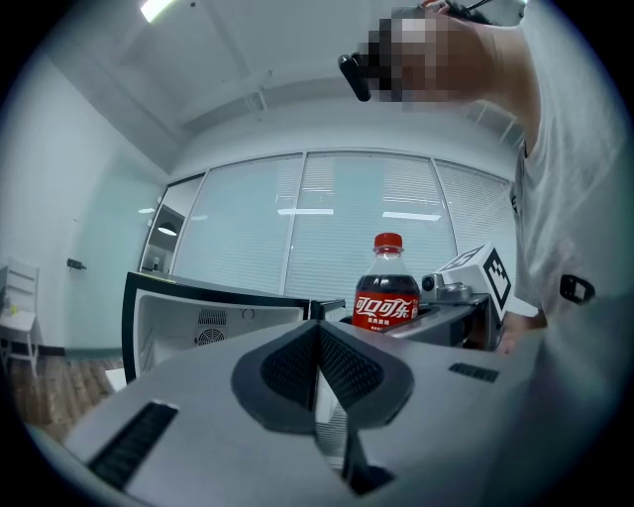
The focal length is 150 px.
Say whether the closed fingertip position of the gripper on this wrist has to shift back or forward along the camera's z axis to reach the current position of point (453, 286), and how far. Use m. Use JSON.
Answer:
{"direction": "forward", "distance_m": 0.021}

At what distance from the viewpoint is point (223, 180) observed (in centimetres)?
120.6

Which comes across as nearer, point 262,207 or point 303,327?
point 303,327

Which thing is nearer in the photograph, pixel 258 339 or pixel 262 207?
pixel 258 339

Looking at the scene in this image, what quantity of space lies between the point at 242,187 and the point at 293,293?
0.981 m

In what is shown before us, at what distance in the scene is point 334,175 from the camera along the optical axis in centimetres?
103.9

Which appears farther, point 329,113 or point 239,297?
point 329,113

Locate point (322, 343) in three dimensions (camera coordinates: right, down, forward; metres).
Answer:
(0.004, 0.067, 0.099)

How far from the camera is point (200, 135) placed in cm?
161.9

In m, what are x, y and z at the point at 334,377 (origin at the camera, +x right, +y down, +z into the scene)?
(0.011, 0.085, 0.083)

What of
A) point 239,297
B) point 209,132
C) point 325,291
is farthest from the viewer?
point 209,132

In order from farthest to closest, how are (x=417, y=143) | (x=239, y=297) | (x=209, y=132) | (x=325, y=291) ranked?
(x=209, y=132), (x=417, y=143), (x=325, y=291), (x=239, y=297)

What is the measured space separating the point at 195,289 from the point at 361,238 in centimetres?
82.5

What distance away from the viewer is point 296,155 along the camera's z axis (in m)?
1.155

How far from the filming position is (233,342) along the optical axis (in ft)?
0.234

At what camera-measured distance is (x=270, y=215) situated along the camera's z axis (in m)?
1.007

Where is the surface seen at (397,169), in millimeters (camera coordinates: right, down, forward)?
(616, -631, 988)

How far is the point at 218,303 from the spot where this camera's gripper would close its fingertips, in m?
0.245

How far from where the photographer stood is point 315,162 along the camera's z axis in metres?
1.105

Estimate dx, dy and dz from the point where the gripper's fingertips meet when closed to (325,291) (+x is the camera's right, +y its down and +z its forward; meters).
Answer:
(0.035, 0.169, 0.699)

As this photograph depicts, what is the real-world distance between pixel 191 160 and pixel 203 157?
25.6 centimetres

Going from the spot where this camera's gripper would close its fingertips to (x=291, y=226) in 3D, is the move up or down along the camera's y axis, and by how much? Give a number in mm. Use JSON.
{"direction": "up", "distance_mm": 218}

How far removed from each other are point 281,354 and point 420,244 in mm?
993

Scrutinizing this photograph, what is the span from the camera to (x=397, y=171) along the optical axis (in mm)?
982

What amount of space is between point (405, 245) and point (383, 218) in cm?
21.5

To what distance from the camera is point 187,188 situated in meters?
1.379

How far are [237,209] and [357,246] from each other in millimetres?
937
